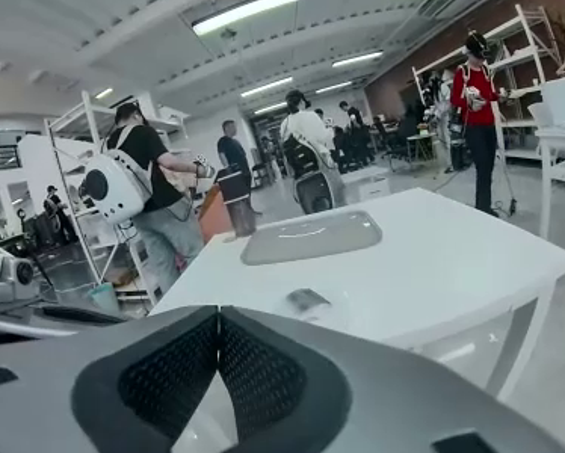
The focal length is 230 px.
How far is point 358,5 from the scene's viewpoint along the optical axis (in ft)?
8.680

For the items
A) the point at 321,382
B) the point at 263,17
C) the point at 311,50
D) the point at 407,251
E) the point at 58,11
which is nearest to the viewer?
the point at 321,382

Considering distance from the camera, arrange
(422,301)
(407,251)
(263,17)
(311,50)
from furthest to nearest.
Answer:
(311,50)
(263,17)
(407,251)
(422,301)

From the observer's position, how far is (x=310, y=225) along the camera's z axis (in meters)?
0.751

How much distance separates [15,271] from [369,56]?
606.4 cm

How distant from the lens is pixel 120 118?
106.1cm

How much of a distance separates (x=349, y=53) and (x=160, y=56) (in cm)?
426.1

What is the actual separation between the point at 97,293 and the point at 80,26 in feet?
8.967

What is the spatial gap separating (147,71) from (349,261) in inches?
159.71

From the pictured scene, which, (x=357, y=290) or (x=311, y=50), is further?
(x=311, y=50)

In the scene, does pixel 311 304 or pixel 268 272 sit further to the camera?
pixel 268 272

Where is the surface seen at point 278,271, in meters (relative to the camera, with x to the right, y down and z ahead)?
(-0.007, 0.103, 0.533)

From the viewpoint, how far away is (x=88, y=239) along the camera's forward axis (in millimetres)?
1722

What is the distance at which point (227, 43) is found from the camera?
283.7 centimetres

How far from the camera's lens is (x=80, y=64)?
1.523 metres

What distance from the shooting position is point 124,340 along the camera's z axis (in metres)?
0.063

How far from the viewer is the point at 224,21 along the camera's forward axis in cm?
177.1

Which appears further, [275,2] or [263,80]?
[263,80]

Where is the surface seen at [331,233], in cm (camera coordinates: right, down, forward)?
(13.7, 2.0, 65.4)

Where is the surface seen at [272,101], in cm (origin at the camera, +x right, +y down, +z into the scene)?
(-12.6, -283.5, 479.3)

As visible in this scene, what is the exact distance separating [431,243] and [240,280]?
1.389 feet

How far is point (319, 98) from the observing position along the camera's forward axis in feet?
16.611

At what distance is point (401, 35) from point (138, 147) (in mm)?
5625
